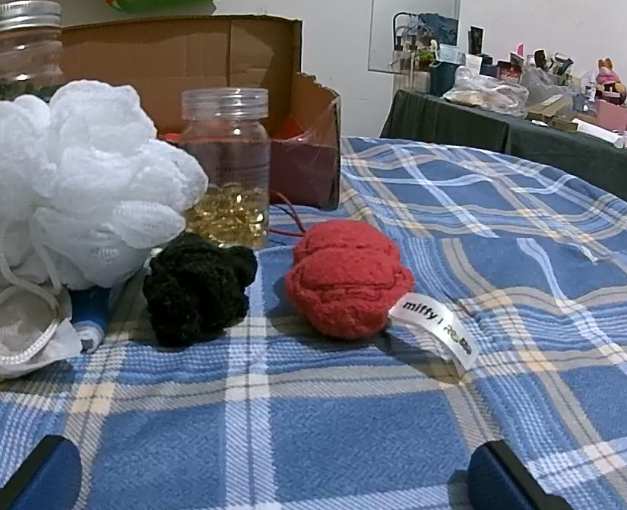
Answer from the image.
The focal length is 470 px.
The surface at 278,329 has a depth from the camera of 6.4 inches.
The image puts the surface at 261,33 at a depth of 18.4 inches.
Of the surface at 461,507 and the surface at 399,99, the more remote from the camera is the surface at 399,99.
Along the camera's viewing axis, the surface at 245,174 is 8.1 inches out.
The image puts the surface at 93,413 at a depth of 4.5 inches.
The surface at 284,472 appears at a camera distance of 4.0 inches.
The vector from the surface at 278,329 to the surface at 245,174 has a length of 3.1 inches.
